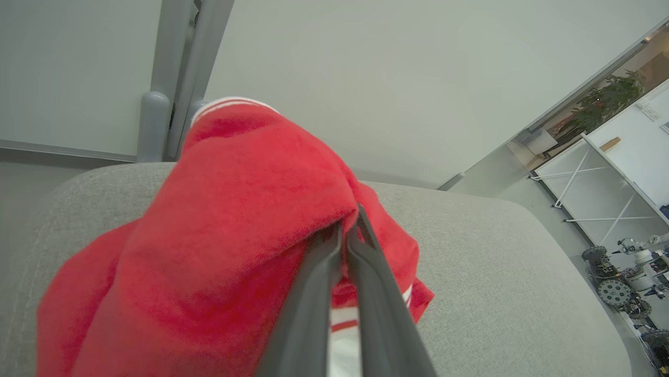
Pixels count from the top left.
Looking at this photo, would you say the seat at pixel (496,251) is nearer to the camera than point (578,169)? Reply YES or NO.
YES
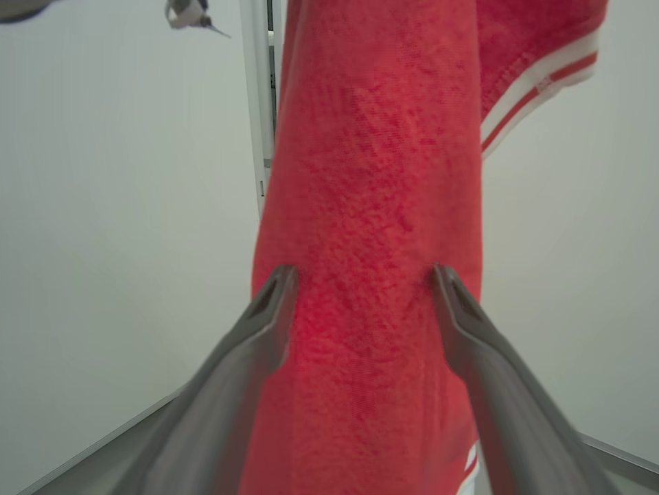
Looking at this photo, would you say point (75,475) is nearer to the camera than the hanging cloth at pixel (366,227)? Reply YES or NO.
NO
